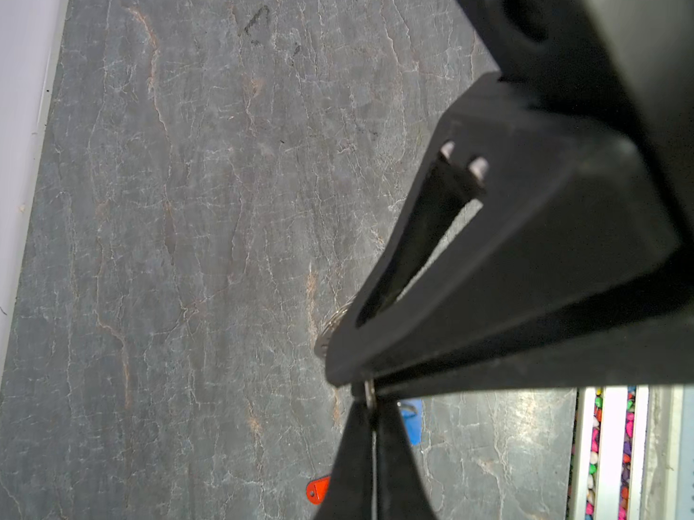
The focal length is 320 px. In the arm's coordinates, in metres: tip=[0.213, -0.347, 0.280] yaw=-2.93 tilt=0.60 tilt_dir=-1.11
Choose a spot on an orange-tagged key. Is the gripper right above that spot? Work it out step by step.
Orange-tagged key: at (313, 486)
Where the gripper would land: (404, 313)
Gap right in the picture ≈ -0.103 m
Gap up in the picture ≈ -0.179 m
Picture right, in the arm's axes = (cos(yaw), sin(yaw)) = (cos(-2.93), sin(-2.93)) = (-0.978, -0.210)
Picture up, in the arm's axes = (-sin(yaw), cos(yaw)) = (0.210, -0.978)
Move = gap right * picture right + gap up * picture up = -0.103 * (-0.978, -0.210) + (-0.179) * (0.210, -0.978) = (0.063, 0.197) m
Goal = tip + move = (0.213, -0.347) + (0.063, 0.197) = (0.276, -0.150) m
Distance to move = sqrt(0.063^2 + 0.197^2) = 0.207 m
Lined up (within 0.02 m)? 0.207 >= 0.02, so no
